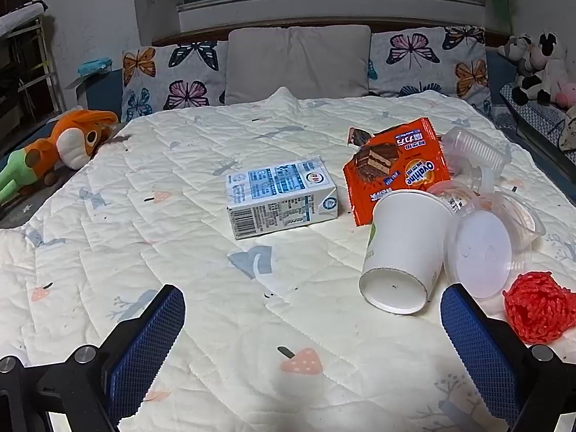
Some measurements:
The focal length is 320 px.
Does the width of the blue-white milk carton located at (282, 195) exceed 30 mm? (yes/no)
yes

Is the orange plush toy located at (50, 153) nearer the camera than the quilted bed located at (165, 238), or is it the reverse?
Pretty sure it's the quilted bed.

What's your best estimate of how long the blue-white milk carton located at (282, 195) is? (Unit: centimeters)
Best guess, 10.5 cm.

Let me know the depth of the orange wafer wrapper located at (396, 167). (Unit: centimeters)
The depth is 32.1 cm.

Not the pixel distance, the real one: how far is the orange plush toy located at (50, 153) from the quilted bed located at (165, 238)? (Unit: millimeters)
Roughly 361 mm in a straight line.

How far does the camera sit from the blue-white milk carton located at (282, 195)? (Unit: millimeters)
Around 300 mm.

